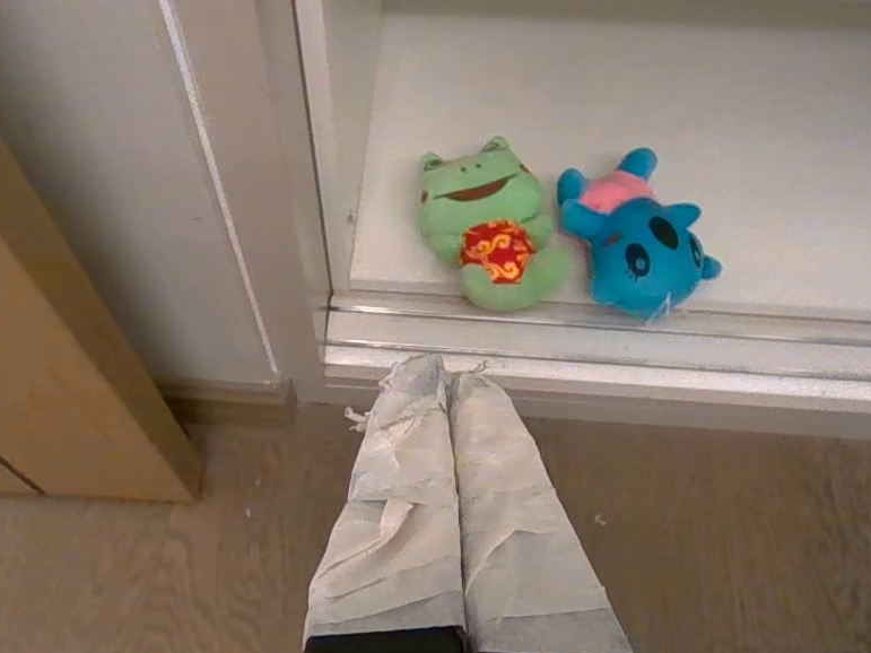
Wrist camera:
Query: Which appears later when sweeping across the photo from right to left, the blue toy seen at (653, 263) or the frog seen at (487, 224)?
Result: The frog
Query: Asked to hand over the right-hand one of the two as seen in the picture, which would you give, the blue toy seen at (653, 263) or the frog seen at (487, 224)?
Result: The blue toy
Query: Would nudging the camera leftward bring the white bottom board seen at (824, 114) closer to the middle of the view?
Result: No
